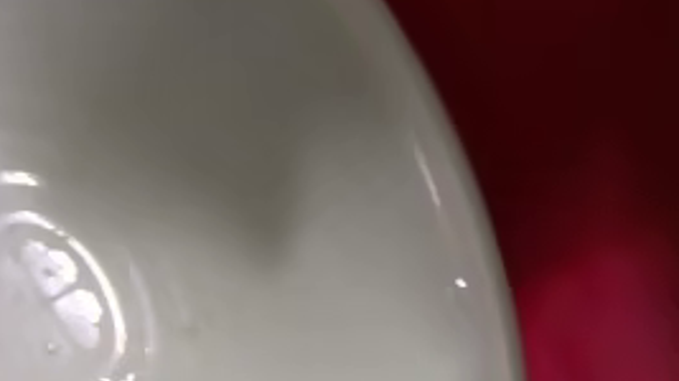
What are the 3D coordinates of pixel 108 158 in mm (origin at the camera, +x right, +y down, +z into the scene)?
(-38, -5, 141)

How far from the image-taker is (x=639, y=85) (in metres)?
0.099

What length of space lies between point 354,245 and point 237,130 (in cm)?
2.5

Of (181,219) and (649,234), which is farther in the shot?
(181,219)

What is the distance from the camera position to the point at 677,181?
0.100 metres

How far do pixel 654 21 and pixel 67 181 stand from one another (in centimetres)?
9.9

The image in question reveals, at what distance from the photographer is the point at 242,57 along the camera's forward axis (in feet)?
0.404

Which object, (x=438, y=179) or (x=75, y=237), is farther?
(x=75, y=237)

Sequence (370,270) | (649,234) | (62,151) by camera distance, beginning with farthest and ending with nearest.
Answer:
(62,151)
(370,270)
(649,234)

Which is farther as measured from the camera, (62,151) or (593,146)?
(62,151)

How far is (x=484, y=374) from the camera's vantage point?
0.118m

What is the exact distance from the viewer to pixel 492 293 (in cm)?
11.2

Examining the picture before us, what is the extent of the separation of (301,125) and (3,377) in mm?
90

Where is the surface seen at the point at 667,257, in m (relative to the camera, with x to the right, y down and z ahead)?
(0.042, 0.009, 0.103)

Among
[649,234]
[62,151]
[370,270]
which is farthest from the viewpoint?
[62,151]

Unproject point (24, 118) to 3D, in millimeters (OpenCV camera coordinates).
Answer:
(-53, -12, 145)

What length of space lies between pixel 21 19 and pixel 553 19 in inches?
3.37

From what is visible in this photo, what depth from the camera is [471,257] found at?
11.3 cm

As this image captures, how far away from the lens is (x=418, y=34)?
0.111m

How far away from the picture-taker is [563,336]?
4.46 inches

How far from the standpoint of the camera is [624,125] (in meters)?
0.101

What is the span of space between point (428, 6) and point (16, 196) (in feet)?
0.278
